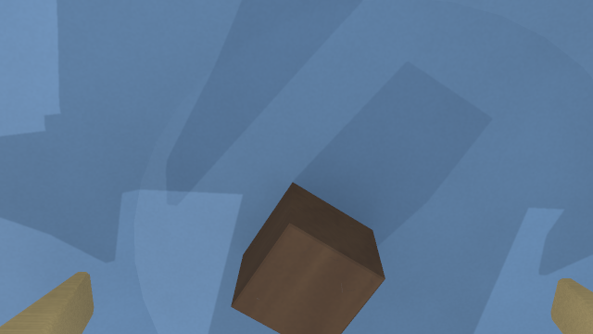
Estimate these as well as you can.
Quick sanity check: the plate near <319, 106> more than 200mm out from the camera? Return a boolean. false
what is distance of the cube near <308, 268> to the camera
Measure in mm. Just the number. 101
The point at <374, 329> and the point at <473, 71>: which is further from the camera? point at <374, 329>
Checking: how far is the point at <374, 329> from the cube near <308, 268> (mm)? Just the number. 40
